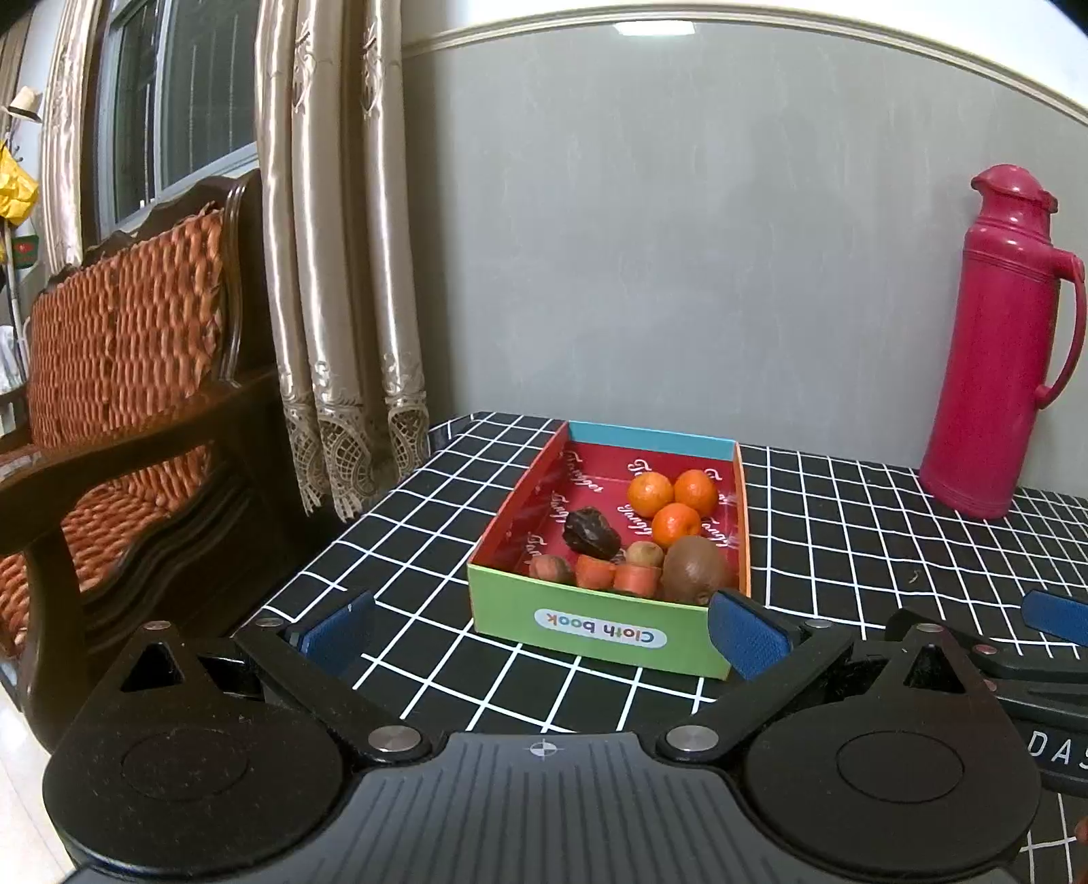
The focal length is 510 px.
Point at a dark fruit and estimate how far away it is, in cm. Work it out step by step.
Pixel: (587, 532)
Opposite edges: (572, 550), (607, 522)
Apparent size = √((607 − 572)² + (550 − 522)²) = 45 px
Real size ≈ 3.3 cm
Depth = focal length × real size / apparent size = 510 × 3.3 / 45 = 37.4 cm
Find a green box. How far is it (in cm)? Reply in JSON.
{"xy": [587, 464], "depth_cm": 50.6}
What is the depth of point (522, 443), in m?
0.589
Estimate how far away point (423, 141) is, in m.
0.594
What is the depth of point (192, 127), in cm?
98.6
